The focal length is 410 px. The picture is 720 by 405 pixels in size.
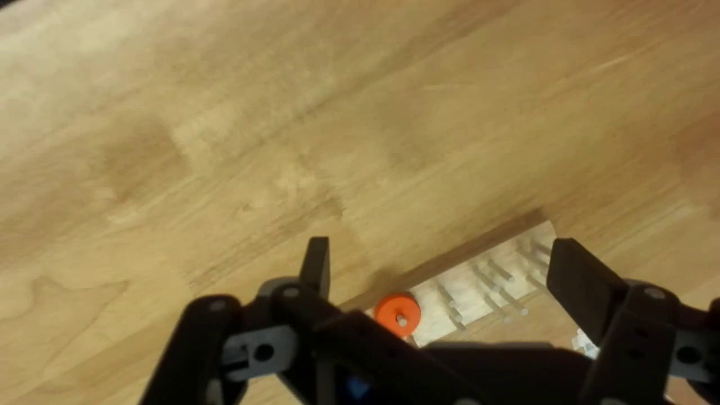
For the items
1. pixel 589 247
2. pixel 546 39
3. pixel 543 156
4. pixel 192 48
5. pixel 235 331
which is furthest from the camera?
pixel 589 247

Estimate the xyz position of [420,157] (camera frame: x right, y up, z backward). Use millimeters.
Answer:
(46, 37, -322)

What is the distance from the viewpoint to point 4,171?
0.914 ft

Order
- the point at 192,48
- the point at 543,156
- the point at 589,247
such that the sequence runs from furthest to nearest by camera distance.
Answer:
the point at 589,247 > the point at 543,156 > the point at 192,48

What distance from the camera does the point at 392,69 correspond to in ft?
0.999

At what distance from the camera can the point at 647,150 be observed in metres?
0.353

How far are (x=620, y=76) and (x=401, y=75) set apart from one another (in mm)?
182

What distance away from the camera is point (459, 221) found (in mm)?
340

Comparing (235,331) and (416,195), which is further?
(416,195)

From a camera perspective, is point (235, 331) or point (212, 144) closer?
point (235, 331)

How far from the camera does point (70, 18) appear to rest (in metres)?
0.265

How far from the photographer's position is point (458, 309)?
1.133ft

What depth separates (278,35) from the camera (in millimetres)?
287

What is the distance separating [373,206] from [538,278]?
0.506 ft

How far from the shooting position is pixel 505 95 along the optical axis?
1.057ft

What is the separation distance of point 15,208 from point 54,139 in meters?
0.056

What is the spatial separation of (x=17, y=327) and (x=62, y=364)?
0.041 meters

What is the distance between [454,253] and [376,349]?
270mm

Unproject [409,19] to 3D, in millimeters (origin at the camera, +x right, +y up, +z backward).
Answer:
(34, 133, -298)

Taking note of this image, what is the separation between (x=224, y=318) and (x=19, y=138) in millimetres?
270

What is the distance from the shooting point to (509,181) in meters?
0.339

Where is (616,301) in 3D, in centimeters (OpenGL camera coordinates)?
(7.4, -2.8, -12.1)
